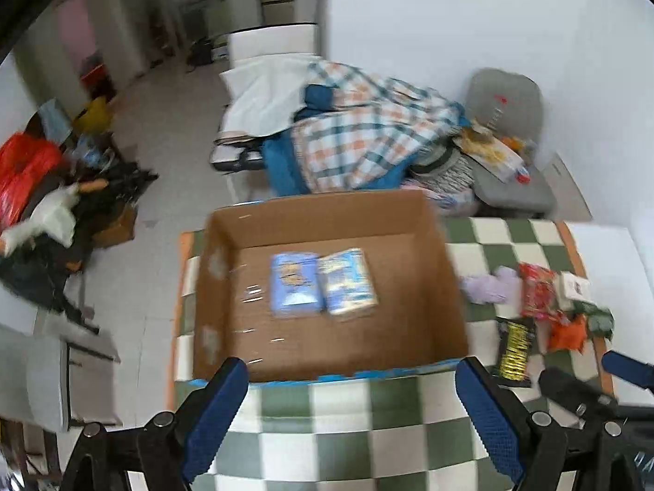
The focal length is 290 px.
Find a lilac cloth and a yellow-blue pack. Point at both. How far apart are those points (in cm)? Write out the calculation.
Lilac cloth: pixel (492, 285), depth ≈ 42.2 cm
Yellow-blue pack: pixel (349, 282), depth ≈ 40.6 cm
Offset across the image ≈ 23.2 cm
Depth offset = 42.2 − 40.6 = 1.6 cm
Distance = √(offset across the image² + depth offset²) = √(23.2² + 1.6²) = 23.3 cm
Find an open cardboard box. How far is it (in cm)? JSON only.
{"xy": [441, 260], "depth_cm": 37.9}
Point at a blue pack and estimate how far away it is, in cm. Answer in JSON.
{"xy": [293, 287], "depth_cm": 41.9}
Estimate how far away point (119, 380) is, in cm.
101.1
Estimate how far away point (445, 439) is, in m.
0.363
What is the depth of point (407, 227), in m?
0.479
